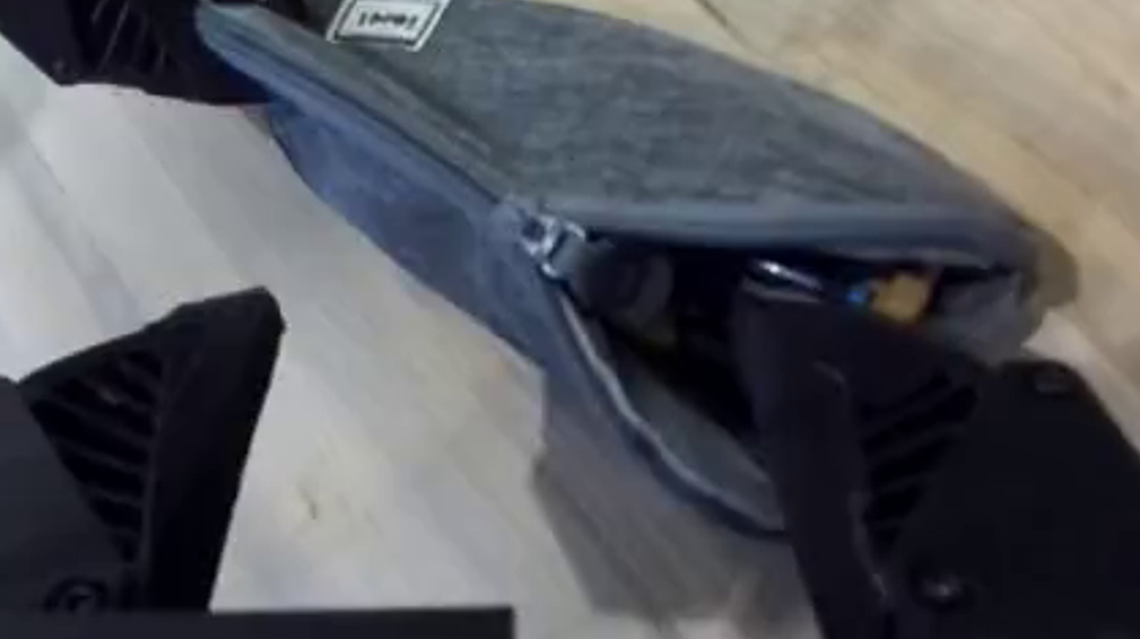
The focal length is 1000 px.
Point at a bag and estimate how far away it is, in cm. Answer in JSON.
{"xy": [586, 172], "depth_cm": 22.2}
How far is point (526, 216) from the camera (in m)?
0.216
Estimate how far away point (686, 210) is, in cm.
21.7
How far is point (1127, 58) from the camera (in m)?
0.239
